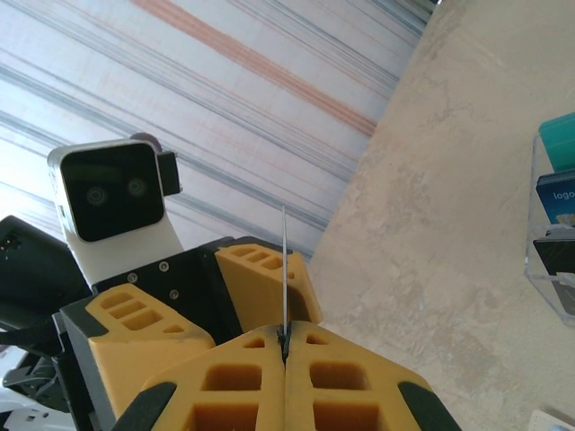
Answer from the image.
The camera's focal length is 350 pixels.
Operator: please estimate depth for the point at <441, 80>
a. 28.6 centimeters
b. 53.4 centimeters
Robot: b. 53.4 centimeters
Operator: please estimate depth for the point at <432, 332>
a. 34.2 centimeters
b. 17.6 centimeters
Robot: a. 34.2 centimeters
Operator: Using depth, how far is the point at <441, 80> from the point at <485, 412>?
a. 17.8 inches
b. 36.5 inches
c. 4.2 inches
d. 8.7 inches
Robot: a. 17.8 inches
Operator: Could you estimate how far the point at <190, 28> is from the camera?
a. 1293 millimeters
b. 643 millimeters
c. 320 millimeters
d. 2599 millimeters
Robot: b. 643 millimeters
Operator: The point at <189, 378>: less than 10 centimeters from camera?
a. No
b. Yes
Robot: b. Yes
